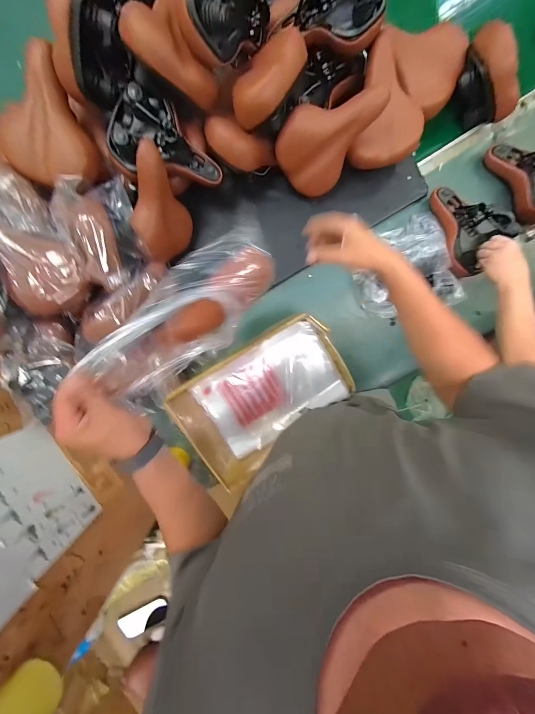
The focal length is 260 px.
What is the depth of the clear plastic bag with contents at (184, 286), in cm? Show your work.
Opposite edges: (108, 391), (260, 239)
True span ≈ 32.7 cm
Span in pixels = √((260 - 108)² + (391 - 239)²) = 215 px
Depth = focal length · true span / span in pixels = 260 · 32.7 / 215 = 39.5 cm
